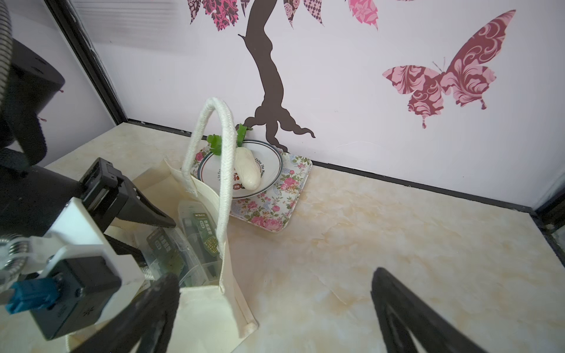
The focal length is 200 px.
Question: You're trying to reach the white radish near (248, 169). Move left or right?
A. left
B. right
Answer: A

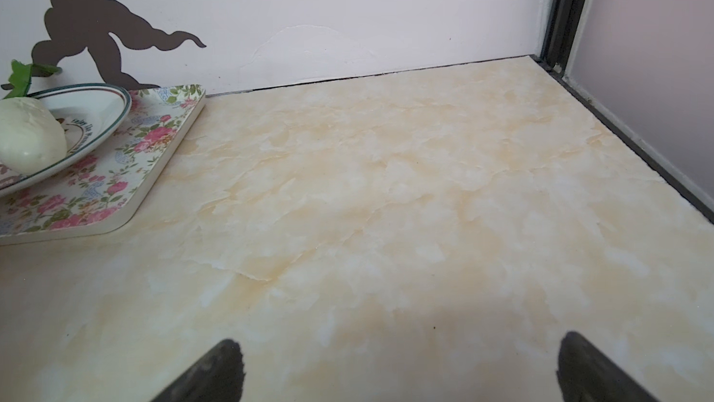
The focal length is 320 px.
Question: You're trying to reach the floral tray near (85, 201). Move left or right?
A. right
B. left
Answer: B

